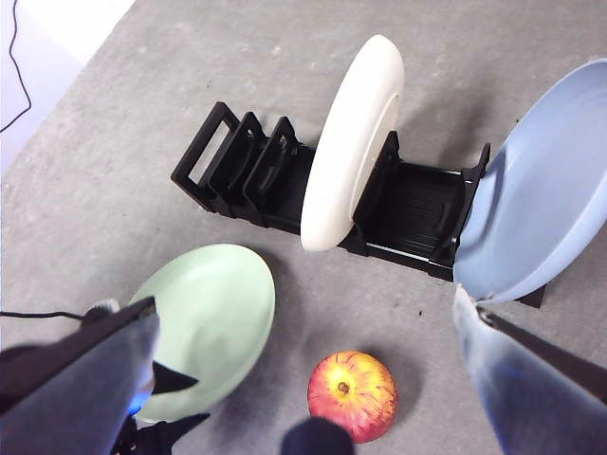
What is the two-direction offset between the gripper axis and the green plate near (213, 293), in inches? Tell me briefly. Move 4.4 in to the left and 7.2 in down.
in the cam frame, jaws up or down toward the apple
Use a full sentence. The gripper, to aim squarely at the apple, must move in the image down.
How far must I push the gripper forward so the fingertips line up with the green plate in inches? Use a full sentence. The forward offset of the green plate from the gripper's fingertips along the tool axis is 12.7 in.
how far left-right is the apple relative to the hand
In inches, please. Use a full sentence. The TCP must translate sideways to align with the apple, by 1.3 in to the right.
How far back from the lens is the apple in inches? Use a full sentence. The apple has a depth from the camera of 13.3 in.
